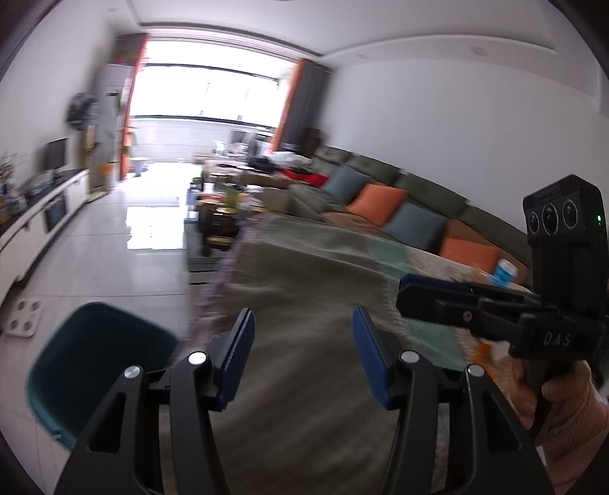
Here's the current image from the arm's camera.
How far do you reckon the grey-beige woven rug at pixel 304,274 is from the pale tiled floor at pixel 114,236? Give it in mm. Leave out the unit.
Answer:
1940
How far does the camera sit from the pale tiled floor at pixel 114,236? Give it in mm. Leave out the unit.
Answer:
1440
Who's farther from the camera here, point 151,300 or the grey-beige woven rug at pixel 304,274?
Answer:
point 151,300
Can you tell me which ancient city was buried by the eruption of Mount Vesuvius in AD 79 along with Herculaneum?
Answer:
Pompeii was buried along with Herculaneum.
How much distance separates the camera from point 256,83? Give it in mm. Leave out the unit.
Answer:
3868
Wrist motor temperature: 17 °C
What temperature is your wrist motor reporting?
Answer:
17 °C
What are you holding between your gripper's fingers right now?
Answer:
Nothing is between the gripper's fingers.
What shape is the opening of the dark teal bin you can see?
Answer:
A rounded rectangle
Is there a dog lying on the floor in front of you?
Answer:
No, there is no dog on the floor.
